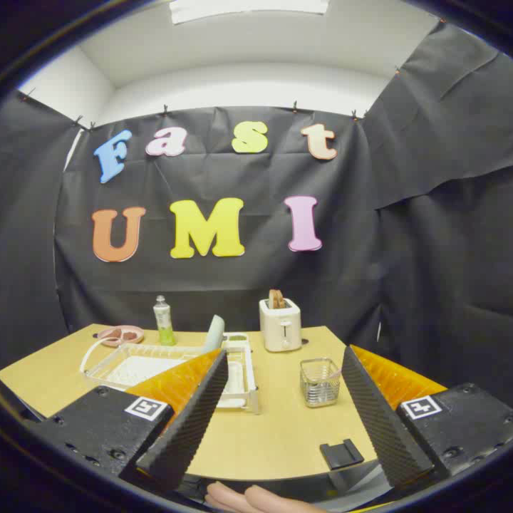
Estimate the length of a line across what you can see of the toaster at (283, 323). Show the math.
True size ~ 13.3 cm
Edges: (260, 325), (300, 323)
Size in the image = sqrt((300 - 260)**2 + (325 - 323)**2) = 40 px
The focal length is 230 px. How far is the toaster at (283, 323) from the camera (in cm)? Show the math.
Depth = focal length * true size / size in the image = 230 * 13.3 / 40 = 76.5 cm
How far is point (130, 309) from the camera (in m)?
0.92
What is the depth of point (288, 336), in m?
0.72
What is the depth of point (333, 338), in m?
0.81
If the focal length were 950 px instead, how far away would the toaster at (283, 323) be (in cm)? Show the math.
Depth = focal length * true size / size in the image = 950 * 13.3 / 40 = 315.9 cm
